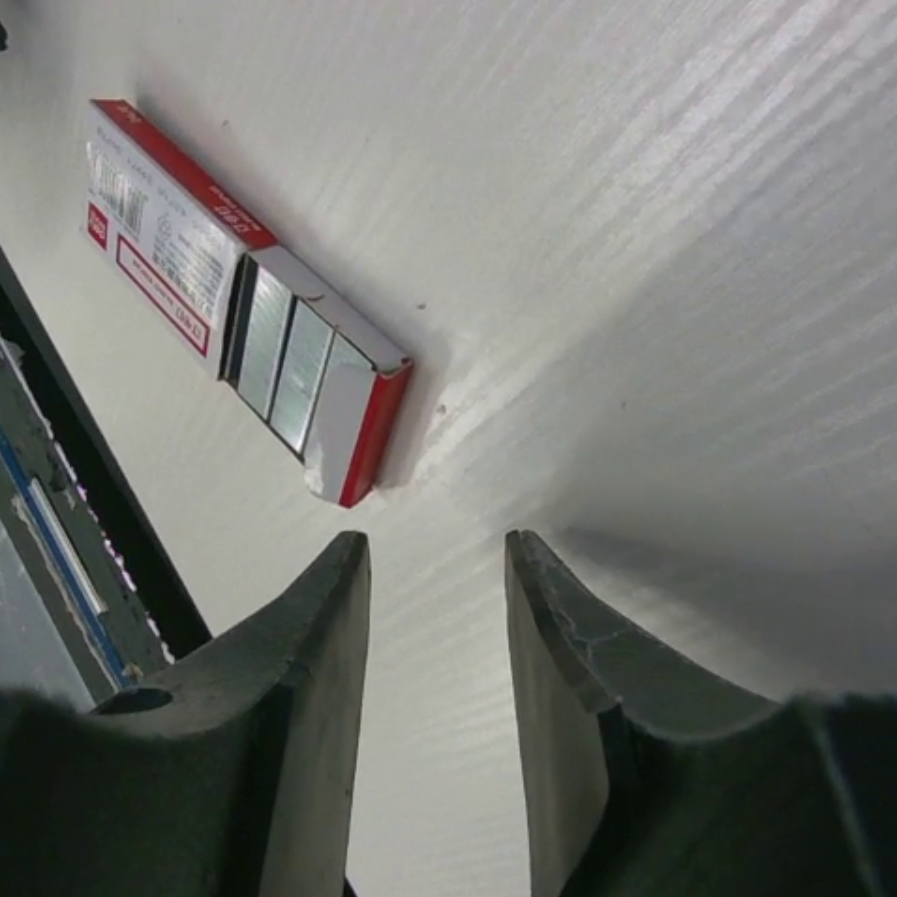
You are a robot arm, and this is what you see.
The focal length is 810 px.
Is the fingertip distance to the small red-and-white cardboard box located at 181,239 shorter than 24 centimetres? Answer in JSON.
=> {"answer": true}
